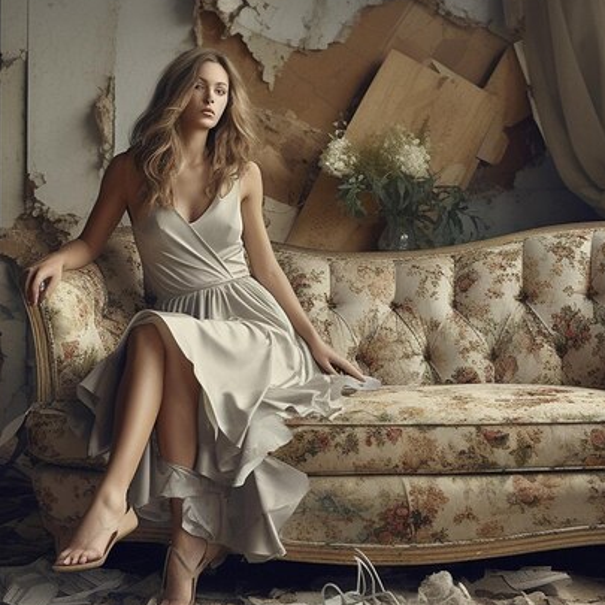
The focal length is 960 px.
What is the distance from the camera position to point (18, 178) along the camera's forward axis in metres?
3.85

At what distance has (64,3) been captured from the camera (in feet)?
12.5

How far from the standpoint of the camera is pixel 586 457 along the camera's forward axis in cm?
244

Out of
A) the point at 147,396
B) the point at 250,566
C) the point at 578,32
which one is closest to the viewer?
the point at 147,396

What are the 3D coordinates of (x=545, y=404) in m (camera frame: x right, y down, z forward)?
(0.64, 0.27, 2.51)

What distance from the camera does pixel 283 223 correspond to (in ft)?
12.7

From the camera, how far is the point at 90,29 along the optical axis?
3.83 m

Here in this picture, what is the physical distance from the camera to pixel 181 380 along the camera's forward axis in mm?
2355

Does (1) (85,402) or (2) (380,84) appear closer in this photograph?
(1) (85,402)

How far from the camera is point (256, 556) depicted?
7.75 ft

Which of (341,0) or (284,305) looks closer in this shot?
(284,305)

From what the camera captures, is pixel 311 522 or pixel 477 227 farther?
pixel 477 227

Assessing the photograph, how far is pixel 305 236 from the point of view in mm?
3838

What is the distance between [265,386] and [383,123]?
1733mm

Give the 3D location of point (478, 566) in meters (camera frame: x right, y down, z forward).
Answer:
(0.50, 0.75, 2.74)

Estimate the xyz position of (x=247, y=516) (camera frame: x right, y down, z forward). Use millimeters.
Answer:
(-135, 523, 2376)

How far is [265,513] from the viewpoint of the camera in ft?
7.66

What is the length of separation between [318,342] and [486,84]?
1627 mm

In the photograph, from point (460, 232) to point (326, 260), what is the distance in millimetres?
675

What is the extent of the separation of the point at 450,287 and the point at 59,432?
1.36 m

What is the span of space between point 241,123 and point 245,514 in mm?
1194

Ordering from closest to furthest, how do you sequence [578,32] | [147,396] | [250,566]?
[147,396]
[250,566]
[578,32]

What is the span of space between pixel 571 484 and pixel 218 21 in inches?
92.9
